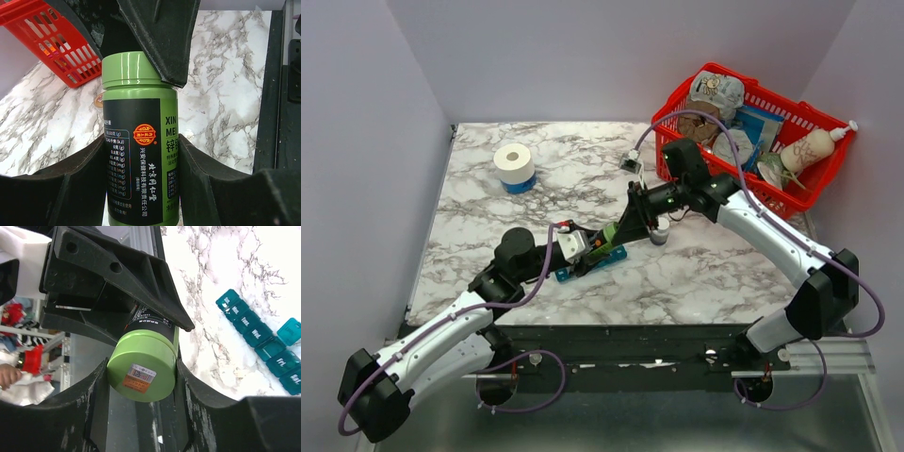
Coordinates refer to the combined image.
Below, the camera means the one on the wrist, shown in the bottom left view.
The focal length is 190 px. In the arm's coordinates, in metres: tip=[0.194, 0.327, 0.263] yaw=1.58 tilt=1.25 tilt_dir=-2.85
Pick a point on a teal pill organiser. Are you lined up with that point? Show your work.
Teal pill organiser: at (263, 334)
Spot straight below the gripper: (237, 379)
Error right in the image ≈ 0.058 m
Error up in the image ≈ 0.065 m
Image right, in the arm's axes = (cos(yaw), sin(yaw)) = (cos(1.58), sin(1.58)) = (-0.009, 1.000)
Image up, in the arm's axes = (-sin(yaw), cos(yaw)) = (-1.000, -0.009)
Move = error right × image right + error up × image up = 0.058 × (-0.009, 1.000) + 0.065 × (-1.000, -0.009) = (-0.066, 0.057) m
Goal = tip + move = (0.194, 0.327) + (-0.066, 0.057) = (0.128, 0.384) m
Length of the move = √((-0.066)² + 0.057²) = 0.087 m
Lined up (within 0.02 m)? 0.087 ≥ 0.02, so no
